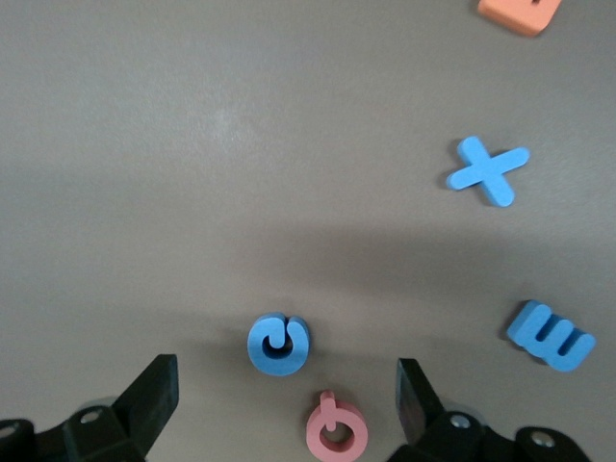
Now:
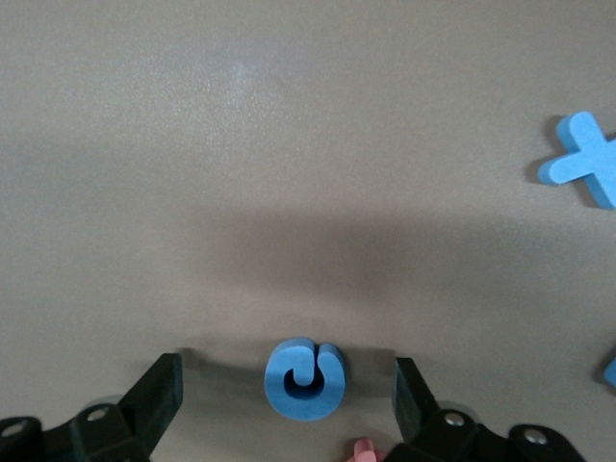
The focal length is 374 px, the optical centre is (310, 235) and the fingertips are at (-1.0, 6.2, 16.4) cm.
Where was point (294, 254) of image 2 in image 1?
[267, 249]
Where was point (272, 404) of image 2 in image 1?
[254, 363]
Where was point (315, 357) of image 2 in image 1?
[285, 326]
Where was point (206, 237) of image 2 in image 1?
[200, 238]
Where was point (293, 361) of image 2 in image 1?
[269, 329]
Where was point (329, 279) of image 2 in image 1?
[294, 267]
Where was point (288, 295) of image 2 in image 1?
[264, 280]
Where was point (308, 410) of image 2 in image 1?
[281, 367]
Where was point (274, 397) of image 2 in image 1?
[255, 358]
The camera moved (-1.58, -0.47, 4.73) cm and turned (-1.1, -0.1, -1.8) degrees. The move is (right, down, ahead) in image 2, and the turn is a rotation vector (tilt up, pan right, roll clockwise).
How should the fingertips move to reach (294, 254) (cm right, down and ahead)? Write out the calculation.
Match in image 1: (267, 249)
Lens distortion: small
Without the rotation = (267, 249) rotated by (1.1, 0.1, 1.8) degrees = (267, 240)
Parallax in x = 267 - 294 = -27 px
Pixels from centre = 267 - 310 = -43 px
Depth = (focal length × move right - pixels from centre × move ahead) / parallax = (374 × (-1.58) - (-43) × 4.73) / (-27) = (-590.92 - (-203.39)) / (-27) = -387.53 / (-27) = 14.4 cm
Right of the camera = (x - centre x) × depth / focal length = (294 - 310) × 14.4 / 374 = -0.6 cm
Down from the camera = (y - centre y) × depth / focal length = (254 - 235) × 14.4 / 374 = 0.7 cm
From the fingertips = (right, down, depth) - fingertips = (-0.6, 0.7, 14.4) - (-1.0, 6.2, 16.4) = (0.4, -5.5, -2.0) cm
Between the fingers? no
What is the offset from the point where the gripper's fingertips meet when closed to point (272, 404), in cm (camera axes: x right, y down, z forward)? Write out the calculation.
Match in image 1: (254, 363)
Lens distortion: small
Without the rotation = (254, 363) rotated by (1.1, 0.1, 1.8) degrees = (251, 353)
Parallax in y = 353 - 404 = -51 px
Pixels from centre = 353 - 235 = 118 px
Depth = (focal length × move down - pixels from centre × move ahead) / parallax = (374 × (-0.47) - 118 × 4.73) / (-51) = (-175.78 - 558.14) / (-51) = -733.92 / (-51) = 14.4 cm
Right of the camera = (x - centre x) × depth / focal length = (272 - 310) × 14.4 / 374 = -1.5 cm
Down from the camera = (y - centre y) × depth / focal length = (404 - 235) × 14.4 / 374 = 6.5 cm
From the fingertips = (right, down, depth) - fingertips = (-1.5, 6.5, 14.4) - (-1.0, 6.2, 16.4) = (-0.5, 0.3, -2.0) cm
Between the fingers? yes
